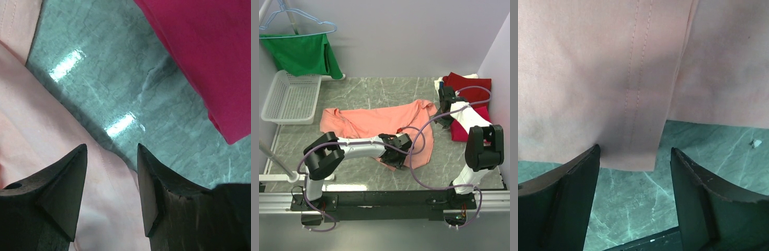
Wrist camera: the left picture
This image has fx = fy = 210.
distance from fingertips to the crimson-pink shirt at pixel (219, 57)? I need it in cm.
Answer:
~10 centimetres.
